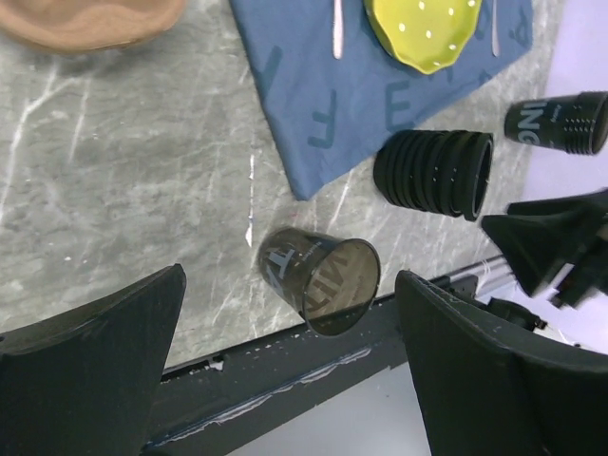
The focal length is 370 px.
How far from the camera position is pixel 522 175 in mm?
690

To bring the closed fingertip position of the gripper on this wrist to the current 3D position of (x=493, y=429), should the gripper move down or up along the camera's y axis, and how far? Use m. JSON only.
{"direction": "down", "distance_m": 0.022}

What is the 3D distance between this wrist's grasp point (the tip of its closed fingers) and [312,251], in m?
0.16

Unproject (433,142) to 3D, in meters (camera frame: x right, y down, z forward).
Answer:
(0.133, -0.089, 0.377)

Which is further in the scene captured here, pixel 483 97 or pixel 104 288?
pixel 483 97

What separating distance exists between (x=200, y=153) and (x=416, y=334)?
0.24m

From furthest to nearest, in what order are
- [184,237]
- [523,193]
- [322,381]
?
[523,193] → [322,381] → [184,237]

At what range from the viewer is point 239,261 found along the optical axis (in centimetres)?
35.5

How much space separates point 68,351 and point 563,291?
1.006ft

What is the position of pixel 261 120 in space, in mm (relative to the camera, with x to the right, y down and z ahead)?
(-36, -98, 330)

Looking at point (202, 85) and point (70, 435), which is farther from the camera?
point (202, 85)

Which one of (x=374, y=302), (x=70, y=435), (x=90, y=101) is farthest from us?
(x=374, y=302)

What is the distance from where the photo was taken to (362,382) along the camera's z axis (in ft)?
1.74

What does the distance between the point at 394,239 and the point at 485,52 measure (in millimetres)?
289

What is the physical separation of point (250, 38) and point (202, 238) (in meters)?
0.17

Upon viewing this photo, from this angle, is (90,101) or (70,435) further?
(90,101)

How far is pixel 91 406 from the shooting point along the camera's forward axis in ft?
0.28

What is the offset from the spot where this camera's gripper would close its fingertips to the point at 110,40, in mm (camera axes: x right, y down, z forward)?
(-92, -115, 39)

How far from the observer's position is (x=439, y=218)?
550 millimetres

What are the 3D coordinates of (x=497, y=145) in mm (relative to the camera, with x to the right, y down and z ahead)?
(317, -138, 602)

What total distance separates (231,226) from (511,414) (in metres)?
0.29

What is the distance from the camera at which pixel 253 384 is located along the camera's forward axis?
40.3 cm

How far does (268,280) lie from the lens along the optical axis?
0.36 metres

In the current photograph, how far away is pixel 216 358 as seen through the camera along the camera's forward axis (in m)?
0.37

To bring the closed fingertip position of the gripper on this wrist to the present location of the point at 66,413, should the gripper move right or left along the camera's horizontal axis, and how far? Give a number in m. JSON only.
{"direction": "left", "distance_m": 0.043}

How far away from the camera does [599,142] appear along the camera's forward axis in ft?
1.68

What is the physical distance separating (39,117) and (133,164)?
2.48 inches
